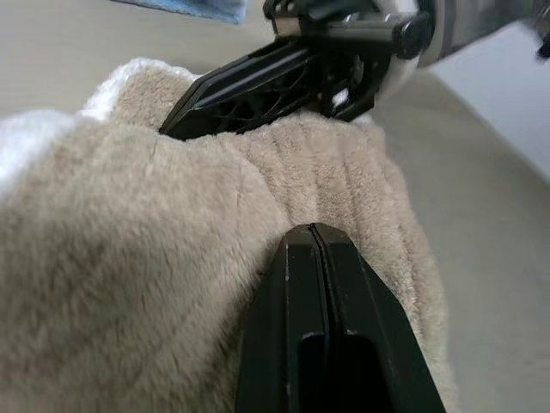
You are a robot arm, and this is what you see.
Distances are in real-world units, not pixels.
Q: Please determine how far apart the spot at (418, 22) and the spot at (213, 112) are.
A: 0.08 m
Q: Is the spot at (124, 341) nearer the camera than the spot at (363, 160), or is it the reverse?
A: the spot at (124, 341)
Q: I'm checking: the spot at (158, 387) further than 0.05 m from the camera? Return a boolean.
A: true
